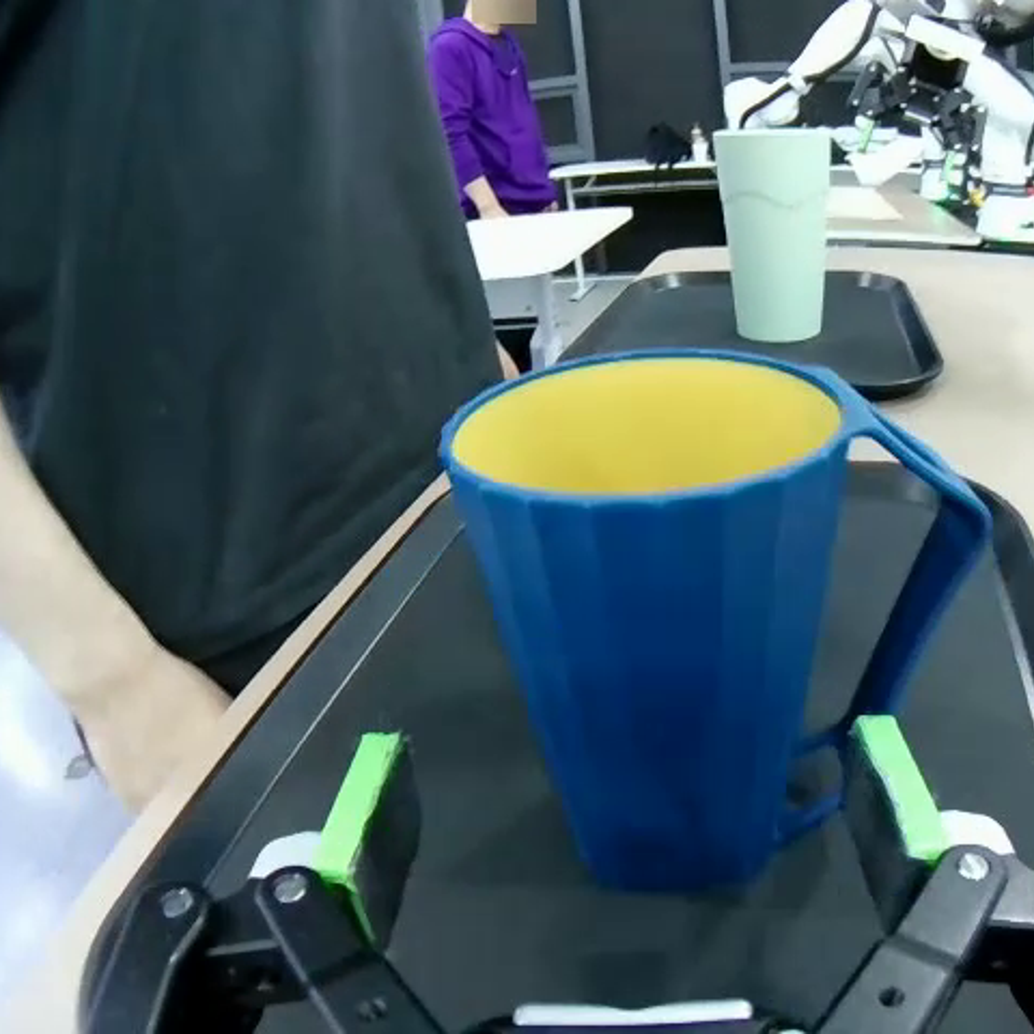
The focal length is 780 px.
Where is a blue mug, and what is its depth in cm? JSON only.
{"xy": [634, 522], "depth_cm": 11.4}
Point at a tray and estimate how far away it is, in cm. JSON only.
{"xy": [877, 343], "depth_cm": 55.0}
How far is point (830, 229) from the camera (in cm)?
164.9
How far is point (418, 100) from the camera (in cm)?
42.4
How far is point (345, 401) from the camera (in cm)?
39.5
